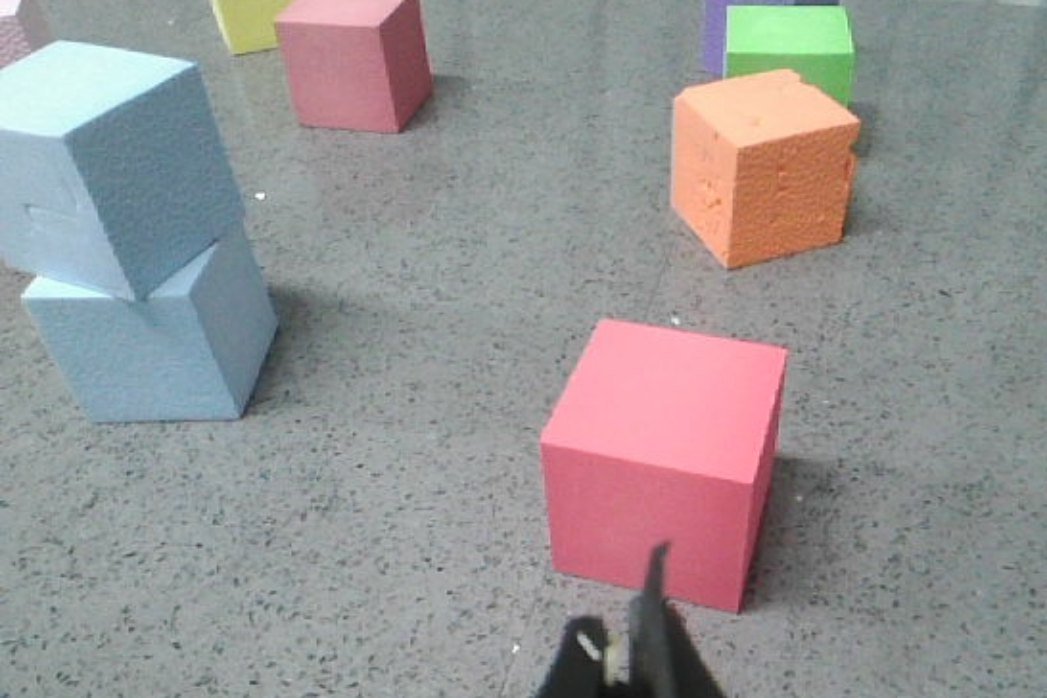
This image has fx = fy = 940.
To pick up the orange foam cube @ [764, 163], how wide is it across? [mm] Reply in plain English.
To fit around the orange foam cube @ [764, 163], the fingers should spread 84 mm.
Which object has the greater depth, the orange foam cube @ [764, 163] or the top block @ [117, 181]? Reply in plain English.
Of the orange foam cube @ [764, 163] and the top block @ [117, 181], the one farther from the camera is the orange foam cube.
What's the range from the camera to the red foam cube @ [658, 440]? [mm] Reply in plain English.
Measured from the camera, the red foam cube @ [658, 440] is 266 mm away.
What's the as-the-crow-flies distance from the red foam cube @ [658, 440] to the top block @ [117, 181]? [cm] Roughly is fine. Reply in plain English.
In the real scene, the red foam cube @ [658, 440] and the top block @ [117, 181] are separated by 19 cm, point to point.
